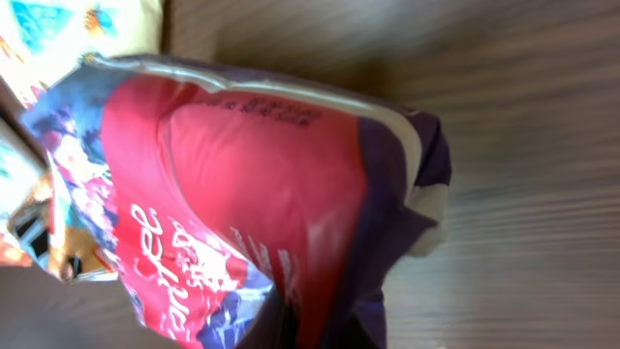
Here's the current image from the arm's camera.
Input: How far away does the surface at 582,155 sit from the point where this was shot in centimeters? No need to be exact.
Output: About 14 cm
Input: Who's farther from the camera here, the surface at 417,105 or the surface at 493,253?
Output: The surface at 493,253
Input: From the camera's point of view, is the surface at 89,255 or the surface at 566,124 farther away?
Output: The surface at 89,255
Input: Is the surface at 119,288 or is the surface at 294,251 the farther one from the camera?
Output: The surface at 119,288
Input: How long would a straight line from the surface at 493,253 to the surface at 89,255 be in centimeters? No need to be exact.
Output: About 25 cm
